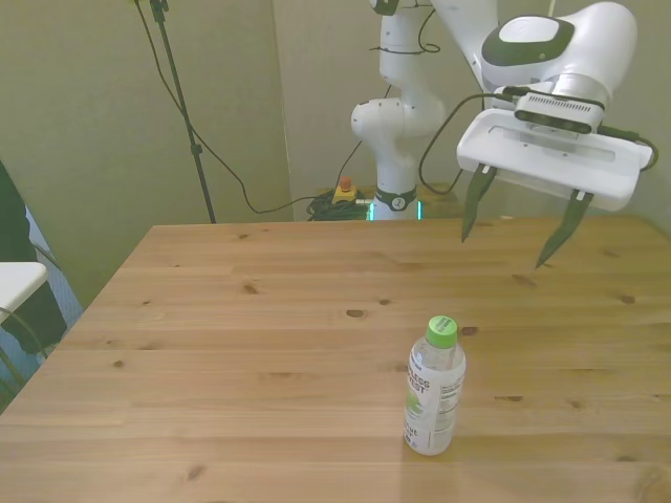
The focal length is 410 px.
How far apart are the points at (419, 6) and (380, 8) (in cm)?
8.0
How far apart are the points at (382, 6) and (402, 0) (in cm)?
4.0
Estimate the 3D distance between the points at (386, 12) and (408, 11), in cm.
4.5
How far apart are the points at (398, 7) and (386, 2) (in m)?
0.031
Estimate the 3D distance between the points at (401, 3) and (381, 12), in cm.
4.3
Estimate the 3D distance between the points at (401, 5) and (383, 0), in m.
0.040
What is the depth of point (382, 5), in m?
0.812
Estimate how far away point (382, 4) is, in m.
0.809
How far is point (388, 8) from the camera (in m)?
0.818
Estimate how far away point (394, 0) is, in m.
0.798
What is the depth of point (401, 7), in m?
0.819
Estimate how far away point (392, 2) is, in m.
0.802
